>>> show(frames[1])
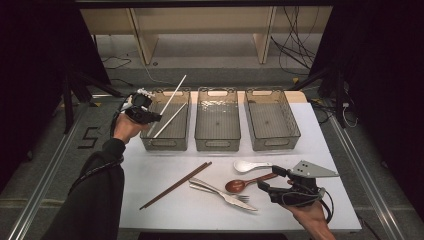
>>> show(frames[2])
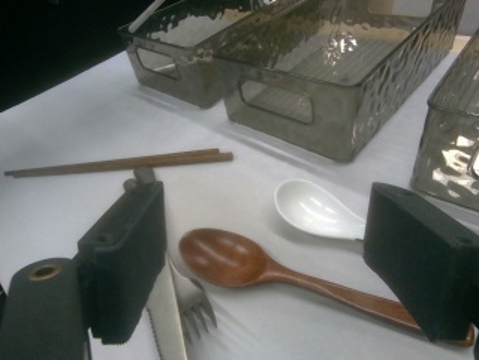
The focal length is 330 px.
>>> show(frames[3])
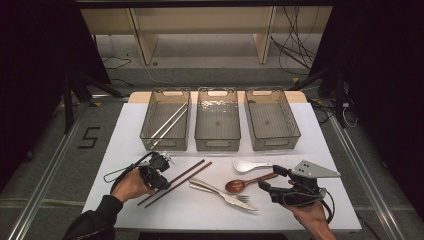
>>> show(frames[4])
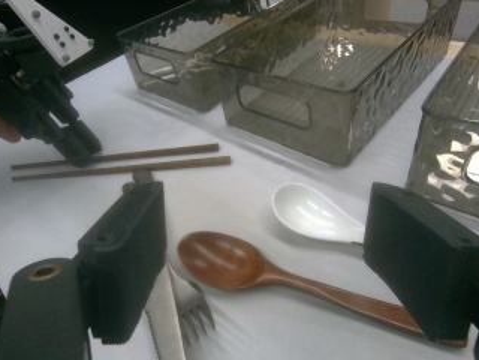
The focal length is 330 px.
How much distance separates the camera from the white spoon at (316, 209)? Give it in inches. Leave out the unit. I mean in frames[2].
9.6
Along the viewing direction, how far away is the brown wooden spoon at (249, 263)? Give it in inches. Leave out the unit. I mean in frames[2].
8.5
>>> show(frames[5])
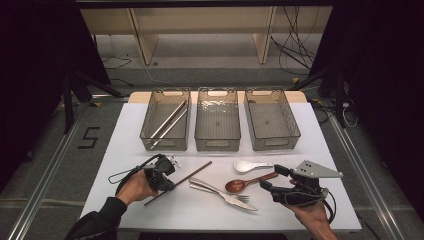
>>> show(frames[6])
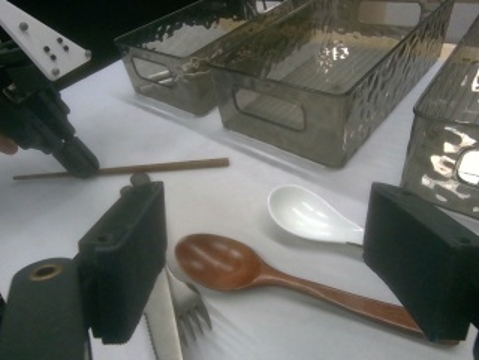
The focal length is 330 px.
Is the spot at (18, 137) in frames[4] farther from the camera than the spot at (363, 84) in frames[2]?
yes
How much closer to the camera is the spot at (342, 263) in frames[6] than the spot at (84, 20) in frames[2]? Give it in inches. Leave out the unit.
19.7
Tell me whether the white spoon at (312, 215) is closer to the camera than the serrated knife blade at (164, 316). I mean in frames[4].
no
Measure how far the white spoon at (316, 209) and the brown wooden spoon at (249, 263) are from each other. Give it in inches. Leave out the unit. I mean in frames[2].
2.6
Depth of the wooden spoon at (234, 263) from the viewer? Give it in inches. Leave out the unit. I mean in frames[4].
8.7
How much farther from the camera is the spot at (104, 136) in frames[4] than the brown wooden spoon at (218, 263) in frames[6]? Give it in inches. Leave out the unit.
6.8
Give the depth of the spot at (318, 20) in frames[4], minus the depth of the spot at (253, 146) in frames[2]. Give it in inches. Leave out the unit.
4.4
